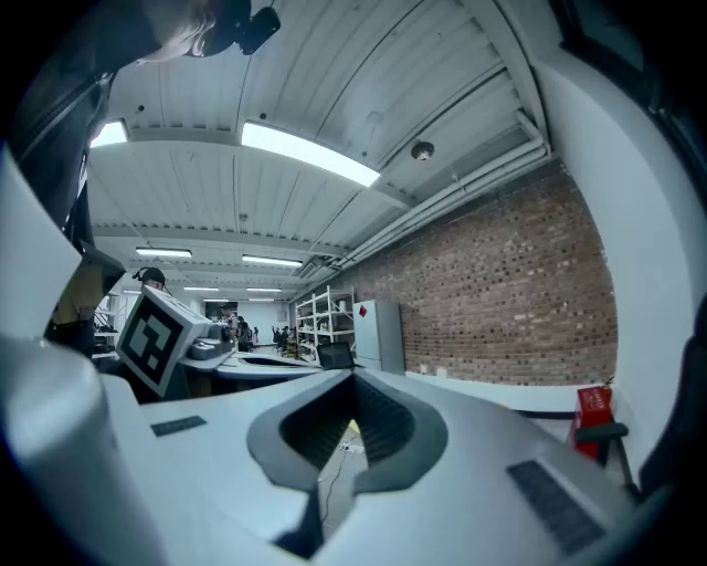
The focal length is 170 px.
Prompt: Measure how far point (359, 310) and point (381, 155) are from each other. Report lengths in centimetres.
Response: 197 cm

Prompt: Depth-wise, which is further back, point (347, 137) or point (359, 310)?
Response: point (359, 310)

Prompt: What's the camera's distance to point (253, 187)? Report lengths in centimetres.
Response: 162 cm

